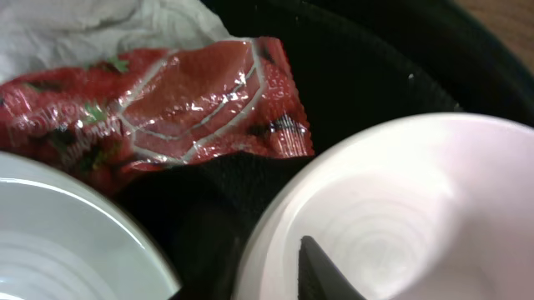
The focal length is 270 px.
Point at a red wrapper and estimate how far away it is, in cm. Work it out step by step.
Location: (160, 108)
Endpoints: (137, 49), (161, 169)
Span in pixels = √((161 - 137)² + (169 - 49)²) = 122 px
Physical span ≈ 4.4 cm
Distance from the camera = focal length · physical span / span in pixels = 270 · 4.4 / 122 = 9.7 cm
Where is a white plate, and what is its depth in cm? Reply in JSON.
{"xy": [78, 254], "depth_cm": 11.4}
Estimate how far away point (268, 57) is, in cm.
9.2
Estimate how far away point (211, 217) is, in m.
0.12
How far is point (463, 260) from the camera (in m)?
0.12
